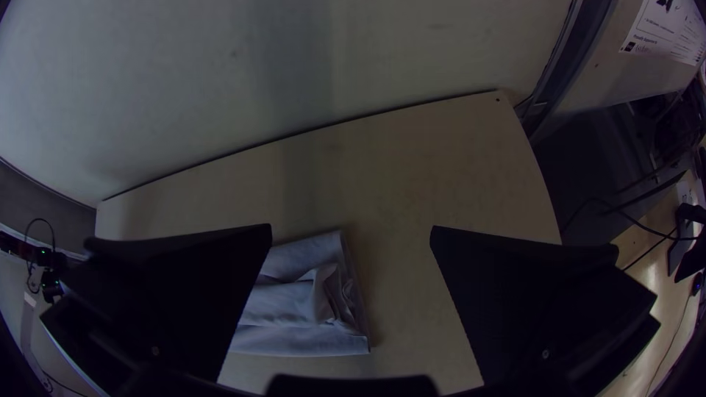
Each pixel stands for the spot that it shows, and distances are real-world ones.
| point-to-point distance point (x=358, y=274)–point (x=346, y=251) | 3.6 cm |
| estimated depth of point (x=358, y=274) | 32.1 cm |
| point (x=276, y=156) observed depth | 42.0 cm |
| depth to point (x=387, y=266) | 31.8 cm |
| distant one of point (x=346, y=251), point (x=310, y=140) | point (x=310, y=140) |
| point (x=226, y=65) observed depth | 28.5 cm |
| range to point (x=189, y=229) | 40.6 cm |
